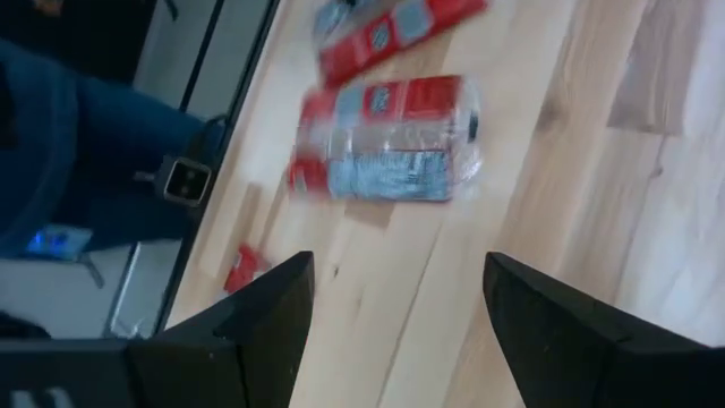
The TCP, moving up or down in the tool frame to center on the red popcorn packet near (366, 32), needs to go 8.9 centimeters up.
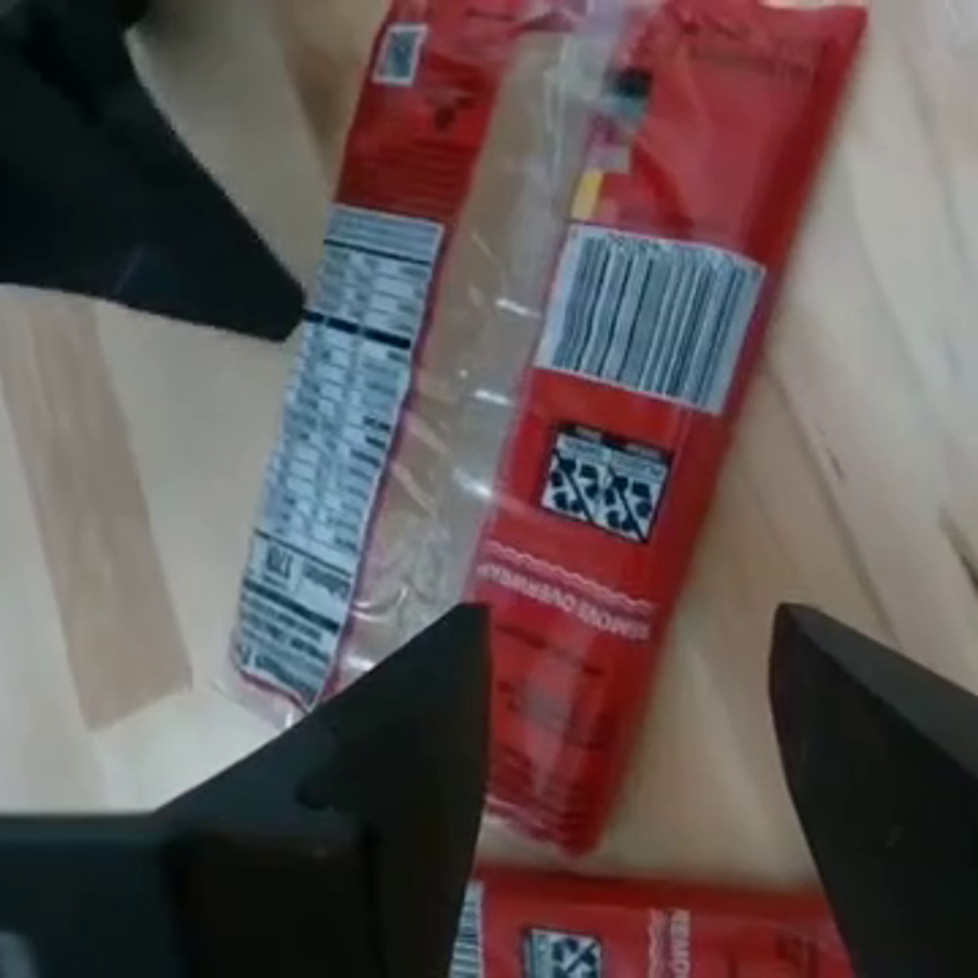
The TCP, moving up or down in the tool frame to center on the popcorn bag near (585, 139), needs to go 6.0 centimeters up.
